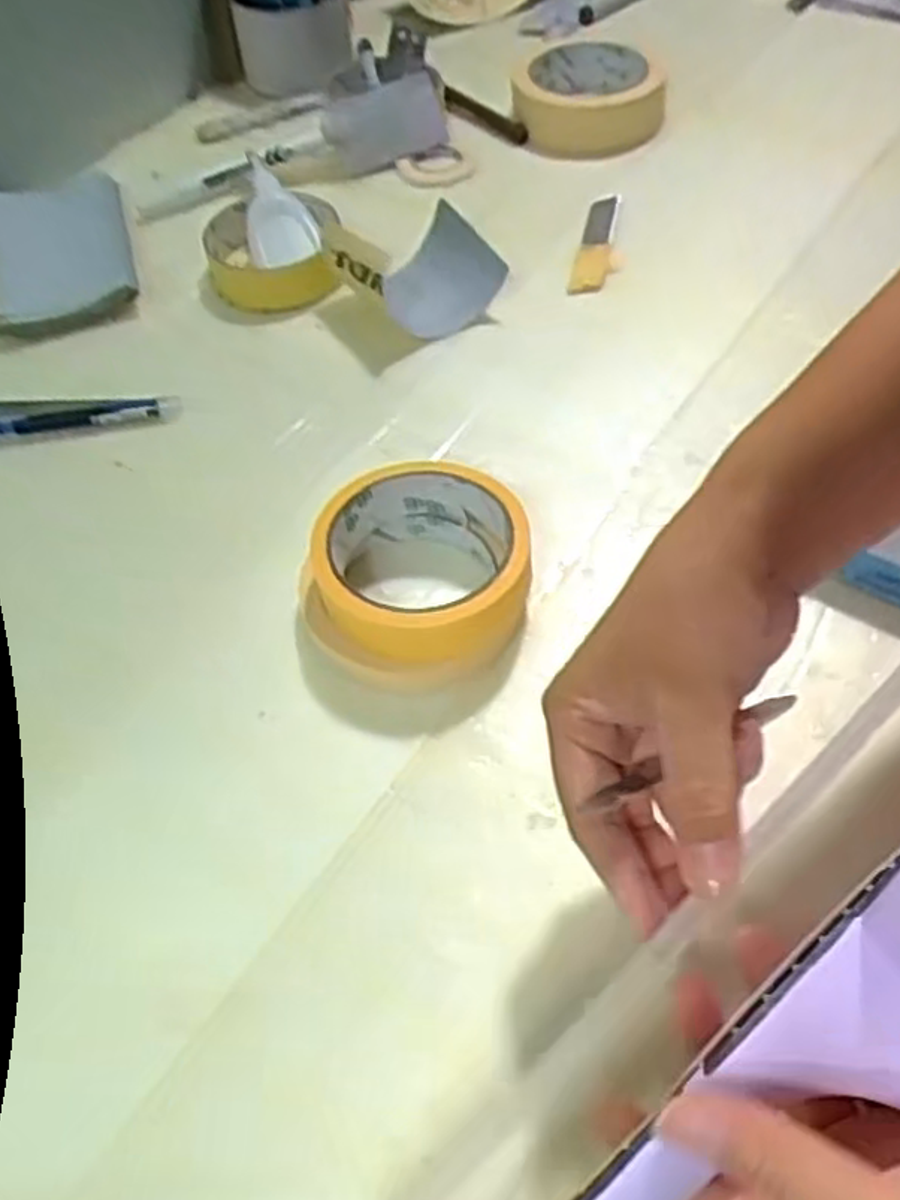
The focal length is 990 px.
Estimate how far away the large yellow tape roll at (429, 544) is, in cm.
43.8
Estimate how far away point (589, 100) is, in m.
0.635
